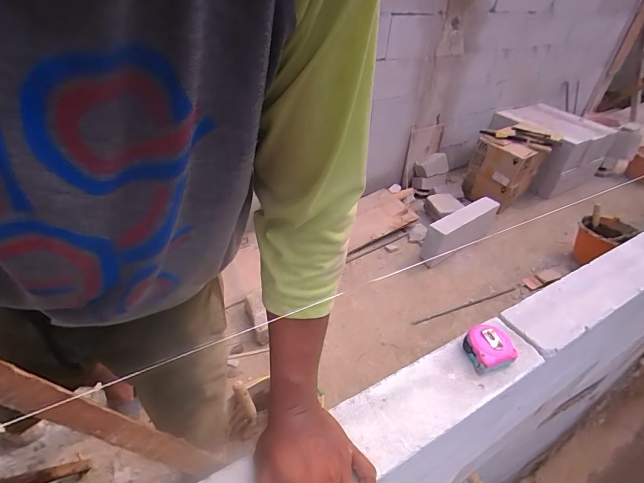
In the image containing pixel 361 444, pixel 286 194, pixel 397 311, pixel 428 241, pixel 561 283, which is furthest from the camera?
pixel 428 241

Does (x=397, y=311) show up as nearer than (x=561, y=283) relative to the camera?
No

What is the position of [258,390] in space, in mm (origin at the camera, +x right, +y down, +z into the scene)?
(-203, 474, 1182)

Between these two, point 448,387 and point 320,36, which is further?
point 448,387

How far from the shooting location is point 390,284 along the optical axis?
188.8cm

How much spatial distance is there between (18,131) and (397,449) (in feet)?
1.58

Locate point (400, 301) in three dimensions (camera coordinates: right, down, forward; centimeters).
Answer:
(38.3, 29.3, 181.3)

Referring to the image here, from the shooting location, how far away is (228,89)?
23.4 centimetres

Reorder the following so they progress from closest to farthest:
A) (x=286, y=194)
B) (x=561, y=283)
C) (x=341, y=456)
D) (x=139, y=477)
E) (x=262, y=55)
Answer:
(x=262, y=55) < (x=286, y=194) < (x=341, y=456) < (x=561, y=283) < (x=139, y=477)

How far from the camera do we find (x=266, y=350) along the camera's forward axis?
1.52 metres

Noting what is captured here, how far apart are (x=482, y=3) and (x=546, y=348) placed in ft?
7.50

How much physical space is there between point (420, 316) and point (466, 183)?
51.10 inches

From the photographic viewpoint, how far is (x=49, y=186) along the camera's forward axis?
0.23 metres

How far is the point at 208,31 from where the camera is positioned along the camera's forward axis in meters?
0.20

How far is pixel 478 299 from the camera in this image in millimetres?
1910

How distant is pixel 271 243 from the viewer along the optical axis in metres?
0.41

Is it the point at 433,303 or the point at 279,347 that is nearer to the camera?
the point at 279,347

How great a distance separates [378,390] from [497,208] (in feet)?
6.92

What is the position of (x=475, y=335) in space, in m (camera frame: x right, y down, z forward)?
(0.238, 0.146, 0.580)

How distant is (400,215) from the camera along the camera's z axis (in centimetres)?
229.0

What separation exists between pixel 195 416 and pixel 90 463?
0.78 m

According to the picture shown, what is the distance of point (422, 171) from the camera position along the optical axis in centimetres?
262.3

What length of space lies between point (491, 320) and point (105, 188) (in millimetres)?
630
